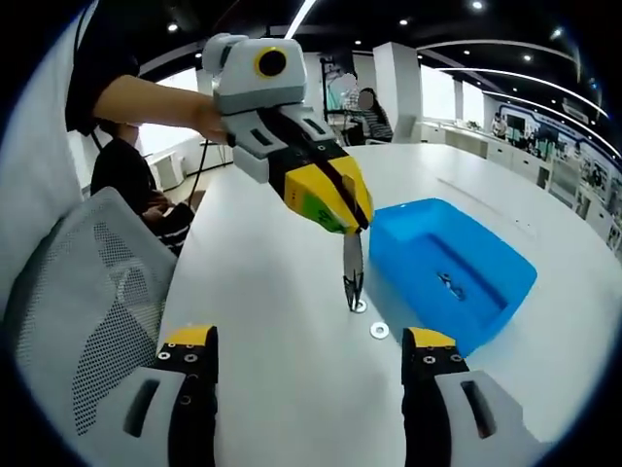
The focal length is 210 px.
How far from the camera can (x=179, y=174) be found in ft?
11.119

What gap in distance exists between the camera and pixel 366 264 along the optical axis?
0.222 m

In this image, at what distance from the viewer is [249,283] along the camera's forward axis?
0.213 metres

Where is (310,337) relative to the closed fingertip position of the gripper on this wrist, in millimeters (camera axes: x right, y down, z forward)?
(-5, 20, 31)

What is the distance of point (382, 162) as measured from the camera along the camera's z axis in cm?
55.6

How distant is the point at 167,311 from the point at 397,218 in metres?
0.285

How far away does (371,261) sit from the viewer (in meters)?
0.225

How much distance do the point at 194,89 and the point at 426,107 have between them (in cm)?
533.3

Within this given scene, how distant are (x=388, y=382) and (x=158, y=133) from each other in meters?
5.043

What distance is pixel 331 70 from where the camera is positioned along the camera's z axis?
4.809ft

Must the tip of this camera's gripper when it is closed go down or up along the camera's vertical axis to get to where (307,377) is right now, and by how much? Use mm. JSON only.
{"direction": "down", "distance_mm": 42}

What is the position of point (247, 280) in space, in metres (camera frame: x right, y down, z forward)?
(-0.071, 0.048, 0.217)

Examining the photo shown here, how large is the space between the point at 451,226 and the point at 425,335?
0.157 meters

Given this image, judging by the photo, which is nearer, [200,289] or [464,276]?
[464,276]

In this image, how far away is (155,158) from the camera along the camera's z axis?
3126 mm

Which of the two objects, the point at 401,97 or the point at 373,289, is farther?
the point at 401,97

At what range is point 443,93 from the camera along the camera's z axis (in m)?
3.588

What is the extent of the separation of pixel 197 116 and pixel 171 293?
20.7 centimetres

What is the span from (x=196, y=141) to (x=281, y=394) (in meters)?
4.727

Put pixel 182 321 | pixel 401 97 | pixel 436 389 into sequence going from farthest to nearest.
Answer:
pixel 401 97
pixel 182 321
pixel 436 389

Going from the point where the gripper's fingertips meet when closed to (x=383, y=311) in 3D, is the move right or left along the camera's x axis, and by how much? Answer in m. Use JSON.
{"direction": "right", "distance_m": 0.060}

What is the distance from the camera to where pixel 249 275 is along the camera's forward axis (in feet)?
0.732

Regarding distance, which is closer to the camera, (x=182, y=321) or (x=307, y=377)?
(x=307, y=377)

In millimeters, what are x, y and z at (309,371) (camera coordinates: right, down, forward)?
(-2, 100, 131)

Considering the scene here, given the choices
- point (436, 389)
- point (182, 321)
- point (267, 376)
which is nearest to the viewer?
point (436, 389)

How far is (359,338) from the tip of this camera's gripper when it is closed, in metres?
0.047

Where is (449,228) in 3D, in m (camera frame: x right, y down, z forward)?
(0.174, -0.012, 0.218)
